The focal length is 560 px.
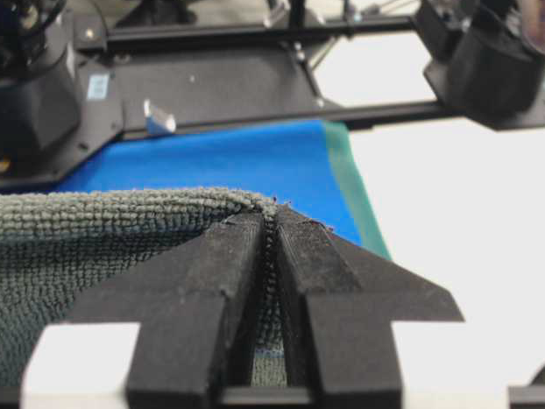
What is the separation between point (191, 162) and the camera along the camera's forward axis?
467 mm

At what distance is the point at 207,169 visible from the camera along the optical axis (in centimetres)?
46.5

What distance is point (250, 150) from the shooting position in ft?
1.586

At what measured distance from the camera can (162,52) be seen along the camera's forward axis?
55.4 centimetres

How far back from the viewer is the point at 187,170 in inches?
18.19

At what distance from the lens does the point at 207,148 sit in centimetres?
47.9
